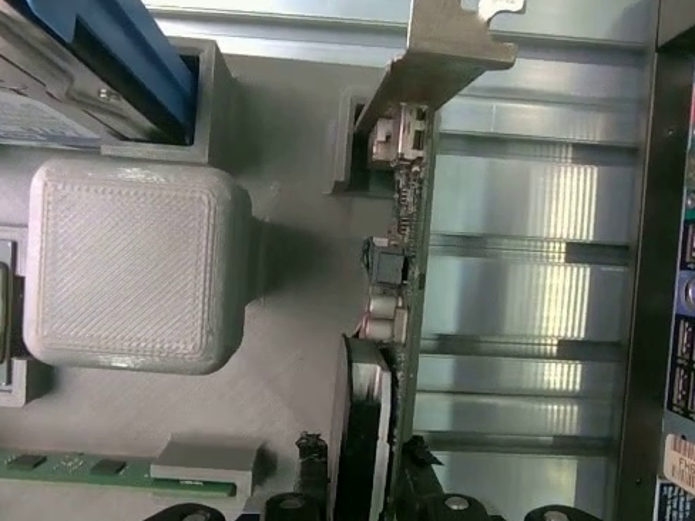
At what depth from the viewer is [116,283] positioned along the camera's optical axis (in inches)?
2.89

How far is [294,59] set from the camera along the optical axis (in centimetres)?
21.5

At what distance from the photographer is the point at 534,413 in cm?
22.8

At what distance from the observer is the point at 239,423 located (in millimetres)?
216

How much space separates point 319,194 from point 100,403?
11.7 cm

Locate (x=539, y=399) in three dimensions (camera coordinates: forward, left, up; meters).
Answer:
(0.228, -0.078, -0.057)

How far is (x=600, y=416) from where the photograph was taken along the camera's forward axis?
0.749ft

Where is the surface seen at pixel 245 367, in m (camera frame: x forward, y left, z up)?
(0.216, 0.040, -0.042)

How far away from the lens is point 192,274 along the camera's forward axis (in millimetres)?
74

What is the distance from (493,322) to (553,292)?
27 millimetres

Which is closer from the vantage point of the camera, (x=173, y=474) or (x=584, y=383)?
(x=173, y=474)

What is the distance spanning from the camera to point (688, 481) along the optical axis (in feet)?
0.643

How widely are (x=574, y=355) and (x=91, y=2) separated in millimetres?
206

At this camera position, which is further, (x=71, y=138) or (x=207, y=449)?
(x=207, y=449)

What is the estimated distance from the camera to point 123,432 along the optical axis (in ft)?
0.700

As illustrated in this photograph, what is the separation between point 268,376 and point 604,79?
7.02 inches

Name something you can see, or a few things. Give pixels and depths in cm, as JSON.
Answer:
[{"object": "silvery end bracket", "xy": [437, 61], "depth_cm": 10.1}, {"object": "gpu", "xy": [388, 272], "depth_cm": 14.7}]
